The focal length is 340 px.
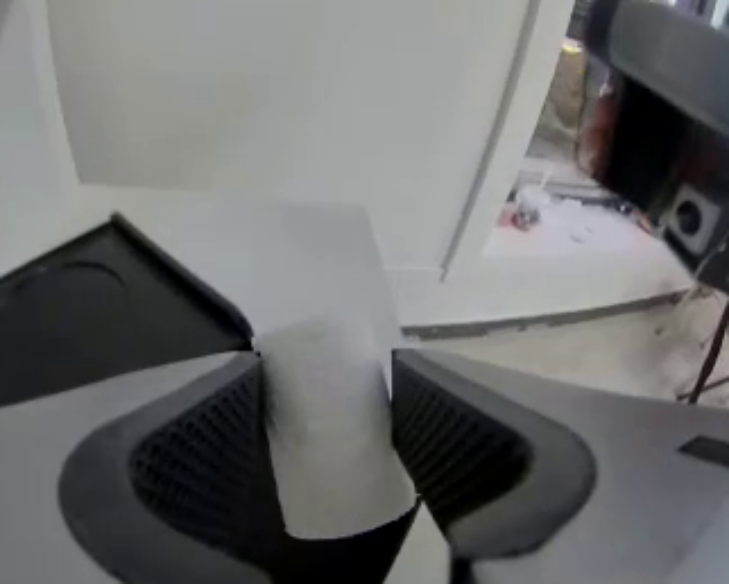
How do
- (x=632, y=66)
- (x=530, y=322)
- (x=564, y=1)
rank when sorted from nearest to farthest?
(x=632, y=66) → (x=564, y=1) → (x=530, y=322)

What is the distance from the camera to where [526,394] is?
8.4cm

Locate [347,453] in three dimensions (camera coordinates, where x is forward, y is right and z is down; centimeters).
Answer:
(12.1, -0.5, 5.6)

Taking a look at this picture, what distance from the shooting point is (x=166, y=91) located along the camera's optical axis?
0.526 m

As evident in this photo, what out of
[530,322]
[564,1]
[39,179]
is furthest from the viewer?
[530,322]

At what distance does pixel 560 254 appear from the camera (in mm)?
1501

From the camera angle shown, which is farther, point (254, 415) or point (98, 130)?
point (98, 130)

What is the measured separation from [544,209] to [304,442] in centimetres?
183.1

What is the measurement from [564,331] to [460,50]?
1362mm

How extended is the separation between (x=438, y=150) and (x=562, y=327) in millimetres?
1192

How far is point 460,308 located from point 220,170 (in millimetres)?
1025

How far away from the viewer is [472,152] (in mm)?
745

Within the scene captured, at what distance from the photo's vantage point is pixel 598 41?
86mm

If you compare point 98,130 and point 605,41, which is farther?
point 98,130

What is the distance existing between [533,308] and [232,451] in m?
1.555

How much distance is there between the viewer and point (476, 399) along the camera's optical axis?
86 mm

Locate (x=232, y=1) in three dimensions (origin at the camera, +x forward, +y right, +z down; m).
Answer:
(0.423, -0.233, -0.500)

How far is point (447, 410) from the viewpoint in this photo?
0.095 meters

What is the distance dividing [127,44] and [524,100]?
862 millimetres

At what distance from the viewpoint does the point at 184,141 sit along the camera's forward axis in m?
0.613

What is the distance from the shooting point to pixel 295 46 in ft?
1.668

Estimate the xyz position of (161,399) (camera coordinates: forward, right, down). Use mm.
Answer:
(79, -48, 29)

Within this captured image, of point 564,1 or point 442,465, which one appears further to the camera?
point 564,1
